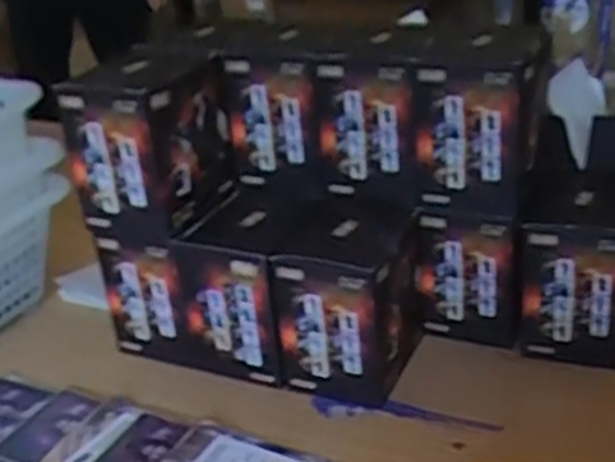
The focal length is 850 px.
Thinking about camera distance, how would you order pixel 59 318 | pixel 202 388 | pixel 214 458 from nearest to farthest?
pixel 214 458, pixel 202 388, pixel 59 318

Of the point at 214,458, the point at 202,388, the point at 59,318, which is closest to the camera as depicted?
the point at 214,458

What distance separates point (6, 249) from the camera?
0.669 metres

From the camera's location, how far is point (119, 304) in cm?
63.1

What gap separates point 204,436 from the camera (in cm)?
54.9

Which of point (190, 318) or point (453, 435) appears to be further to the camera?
point (190, 318)

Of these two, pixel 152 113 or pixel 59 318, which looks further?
pixel 59 318

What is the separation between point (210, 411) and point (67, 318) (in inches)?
7.43

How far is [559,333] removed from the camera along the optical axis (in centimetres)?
57.8

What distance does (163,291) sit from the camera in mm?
603

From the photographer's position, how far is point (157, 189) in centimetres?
56.3

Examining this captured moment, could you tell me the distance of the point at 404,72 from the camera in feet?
1.804

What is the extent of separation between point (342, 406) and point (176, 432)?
11.0 centimetres

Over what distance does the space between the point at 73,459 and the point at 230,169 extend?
0.749 ft

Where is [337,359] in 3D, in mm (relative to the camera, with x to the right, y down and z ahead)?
(20, 84, 560)

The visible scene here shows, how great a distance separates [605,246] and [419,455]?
0.175m

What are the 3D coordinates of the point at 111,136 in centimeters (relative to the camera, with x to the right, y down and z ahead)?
(-12.6, -6.1, 55.6)

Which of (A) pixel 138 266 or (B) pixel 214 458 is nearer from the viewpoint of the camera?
(B) pixel 214 458

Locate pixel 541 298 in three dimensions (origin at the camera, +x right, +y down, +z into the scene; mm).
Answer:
(159, 46, 571)

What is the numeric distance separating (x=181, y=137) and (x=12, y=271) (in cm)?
20.5

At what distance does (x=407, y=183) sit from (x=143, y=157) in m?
0.178

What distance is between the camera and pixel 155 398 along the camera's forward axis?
59.3 cm

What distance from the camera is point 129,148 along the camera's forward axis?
1.820 ft
